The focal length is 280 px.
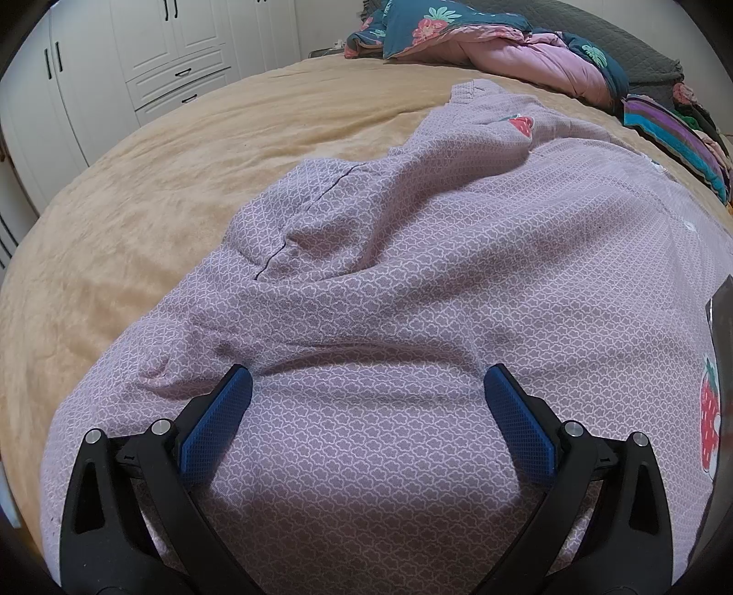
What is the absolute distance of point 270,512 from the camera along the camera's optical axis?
0.064 meters

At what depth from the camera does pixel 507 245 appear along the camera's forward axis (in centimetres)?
10.9

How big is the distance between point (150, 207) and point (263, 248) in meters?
0.175

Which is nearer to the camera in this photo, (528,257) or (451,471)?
(451,471)

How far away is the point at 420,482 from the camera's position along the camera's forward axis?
70 millimetres

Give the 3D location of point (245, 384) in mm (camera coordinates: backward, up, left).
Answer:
(-91, -33, 43)

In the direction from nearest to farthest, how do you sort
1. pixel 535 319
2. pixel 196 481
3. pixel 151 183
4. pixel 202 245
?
pixel 196 481 → pixel 535 319 → pixel 202 245 → pixel 151 183

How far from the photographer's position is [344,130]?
0.252m

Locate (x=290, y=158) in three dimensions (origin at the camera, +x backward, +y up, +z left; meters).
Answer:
(-0.213, 0.112, 0.063)

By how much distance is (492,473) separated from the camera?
0.229 ft

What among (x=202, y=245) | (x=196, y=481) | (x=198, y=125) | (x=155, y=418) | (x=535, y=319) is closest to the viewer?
(x=196, y=481)

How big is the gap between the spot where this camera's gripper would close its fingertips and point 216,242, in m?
0.105

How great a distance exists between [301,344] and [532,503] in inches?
3.96

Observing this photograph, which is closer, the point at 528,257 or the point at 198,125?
the point at 528,257

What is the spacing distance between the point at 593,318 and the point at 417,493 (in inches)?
3.98

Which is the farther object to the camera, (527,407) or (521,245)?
(521,245)

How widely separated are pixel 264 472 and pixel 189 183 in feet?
0.788

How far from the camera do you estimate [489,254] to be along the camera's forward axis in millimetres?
108

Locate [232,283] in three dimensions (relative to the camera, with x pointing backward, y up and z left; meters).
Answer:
(-0.106, 0.003, 0.054)

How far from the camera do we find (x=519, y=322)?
0.100m

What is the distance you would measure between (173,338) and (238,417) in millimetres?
43

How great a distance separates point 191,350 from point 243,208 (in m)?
0.077

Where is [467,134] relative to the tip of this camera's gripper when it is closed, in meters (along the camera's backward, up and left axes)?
(-0.005, 0.124, -0.058)

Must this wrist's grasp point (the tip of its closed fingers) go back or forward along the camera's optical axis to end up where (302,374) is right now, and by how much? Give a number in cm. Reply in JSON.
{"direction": "back", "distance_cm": 3.5}

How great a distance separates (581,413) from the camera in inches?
2.97

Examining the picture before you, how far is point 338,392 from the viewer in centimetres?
9.1

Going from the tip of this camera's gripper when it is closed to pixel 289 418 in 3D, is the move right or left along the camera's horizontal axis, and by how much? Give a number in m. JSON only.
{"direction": "left", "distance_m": 0.025}
